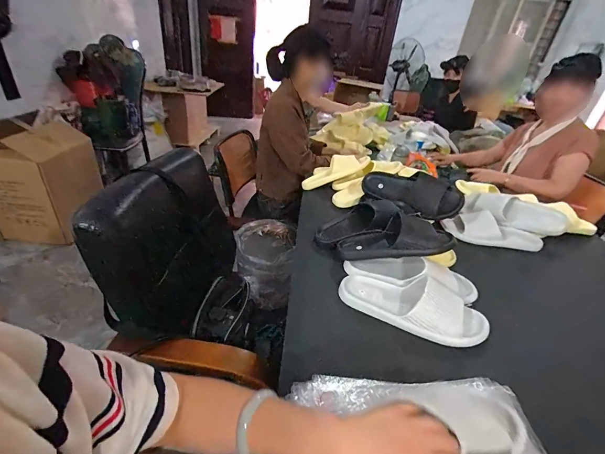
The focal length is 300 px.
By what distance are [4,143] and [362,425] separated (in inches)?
88.13

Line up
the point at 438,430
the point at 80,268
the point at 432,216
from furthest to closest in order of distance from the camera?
the point at 80,268 > the point at 432,216 > the point at 438,430

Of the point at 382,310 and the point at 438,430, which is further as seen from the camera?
the point at 382,310

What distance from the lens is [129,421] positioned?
27.8 centimetres

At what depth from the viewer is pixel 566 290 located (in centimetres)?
91.2

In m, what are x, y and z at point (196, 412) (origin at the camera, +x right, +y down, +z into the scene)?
(-0.122, 0.214, 0.345)

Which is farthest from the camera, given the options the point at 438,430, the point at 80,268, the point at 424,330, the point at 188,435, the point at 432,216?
the point at 80,268

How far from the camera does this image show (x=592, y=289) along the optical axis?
2.979 feet

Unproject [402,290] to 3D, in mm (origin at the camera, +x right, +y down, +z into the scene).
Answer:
(212, 135, 635)

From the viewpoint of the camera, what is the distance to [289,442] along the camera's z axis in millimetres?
310

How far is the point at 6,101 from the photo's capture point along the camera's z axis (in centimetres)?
166.0

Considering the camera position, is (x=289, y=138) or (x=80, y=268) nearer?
(x=289, y=138)

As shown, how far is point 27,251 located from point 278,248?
158.1 centimetres

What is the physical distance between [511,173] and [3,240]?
2.888m

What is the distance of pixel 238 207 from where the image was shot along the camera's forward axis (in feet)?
8.552

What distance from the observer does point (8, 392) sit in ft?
0.586

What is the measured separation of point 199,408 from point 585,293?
1.122 meters

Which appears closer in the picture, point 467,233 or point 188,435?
point 188,435

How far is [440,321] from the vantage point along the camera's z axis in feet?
1.811

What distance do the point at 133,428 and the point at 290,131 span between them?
1.290 m

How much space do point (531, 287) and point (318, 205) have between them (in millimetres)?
718

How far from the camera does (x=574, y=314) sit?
0.882m

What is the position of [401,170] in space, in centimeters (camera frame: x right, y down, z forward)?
(36.7, -20.9, 111.6)
